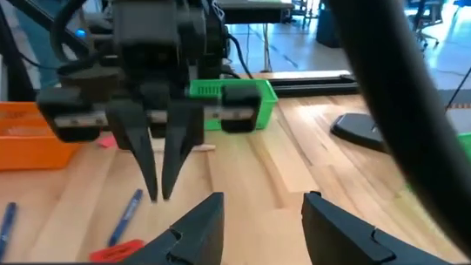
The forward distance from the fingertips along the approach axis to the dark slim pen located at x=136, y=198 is 0.204 m.
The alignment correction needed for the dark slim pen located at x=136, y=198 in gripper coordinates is 0.136 m left and 0.113 m down.
